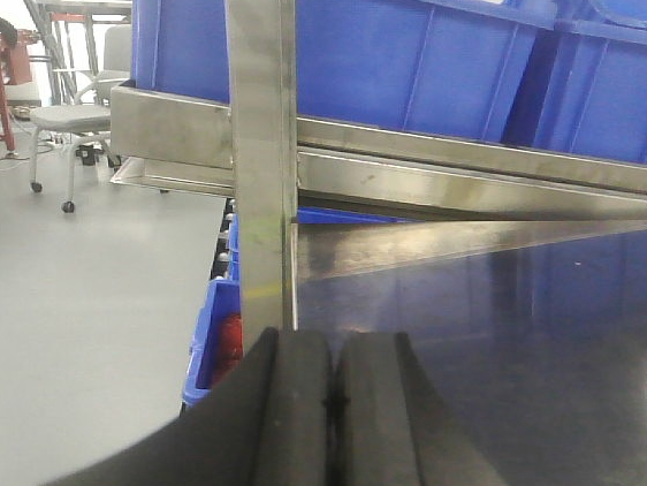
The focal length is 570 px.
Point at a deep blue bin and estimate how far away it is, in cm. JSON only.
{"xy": [613, 92], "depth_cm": 66.6}
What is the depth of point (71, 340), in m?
1.753
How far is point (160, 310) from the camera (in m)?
1.944
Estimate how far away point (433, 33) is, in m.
0.643
